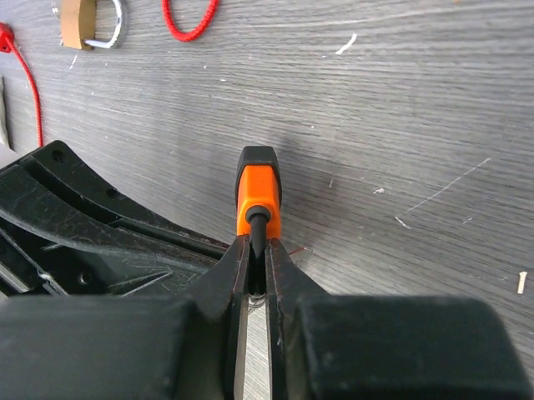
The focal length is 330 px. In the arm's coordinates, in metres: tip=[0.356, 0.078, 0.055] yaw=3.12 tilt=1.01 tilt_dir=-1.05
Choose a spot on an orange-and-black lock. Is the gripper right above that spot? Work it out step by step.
Orange-and-black lock: pixel (259, 183)
Where the gripper would land: (309, 231)
Error right in the picture ≈ 0.000 m
Error up in the picture ≈ 0.027 m
Picture right, in the arm's axes = (cos(yaw), sin(yaw)) = (cos(3.12), sin(3.12)) = (-1.000, 0.022)
Picture up, in the arm's axes = (-sin(yaw), cos(yaw)) = (-0.022, -1.000)
Move = error right × picture right + error up × picture up = 0.000 × (-1.000, 0.022) + 0.027 × (-0.022, -1.000) = (-0.001, -0.027) m
Goal = tip + move = (0.356, 0.078) + (-0.001, -0.027) = (0.355, 0.051) m
Distance to move = √((-0.001)² + (-0.027)²) = 0.027 m
Lined up (within 0.02 m)? 0.027 ≥ 0.02, so no
